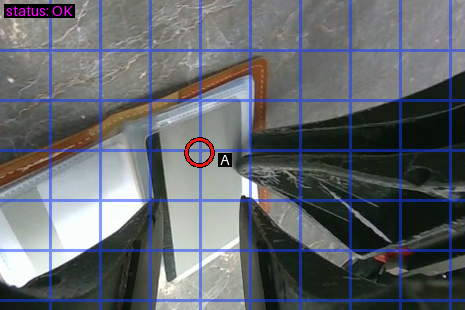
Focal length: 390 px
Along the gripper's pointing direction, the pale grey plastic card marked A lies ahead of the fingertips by 3.8 cm.
